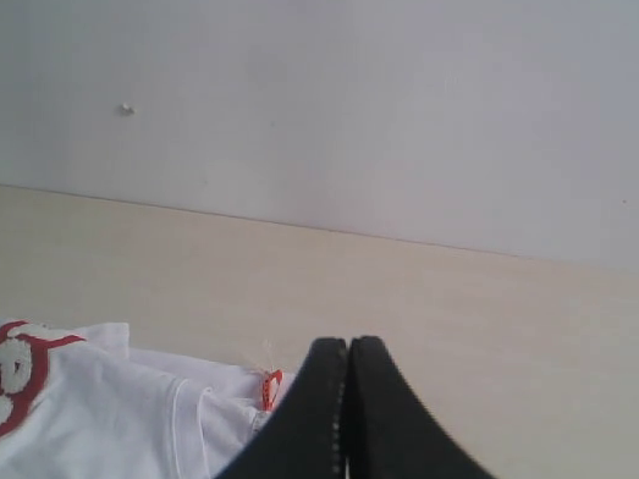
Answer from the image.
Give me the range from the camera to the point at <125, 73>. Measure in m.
Roughly 0.654 m.
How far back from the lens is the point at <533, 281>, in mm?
Roughly 605 mm.
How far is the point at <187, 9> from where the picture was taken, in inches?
Roughly 23.1 in.
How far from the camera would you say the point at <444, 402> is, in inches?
Roughly 18.6 in.
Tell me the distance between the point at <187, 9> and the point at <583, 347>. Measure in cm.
Roughly 48.3 cm.
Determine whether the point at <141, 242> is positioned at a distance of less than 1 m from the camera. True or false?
True.
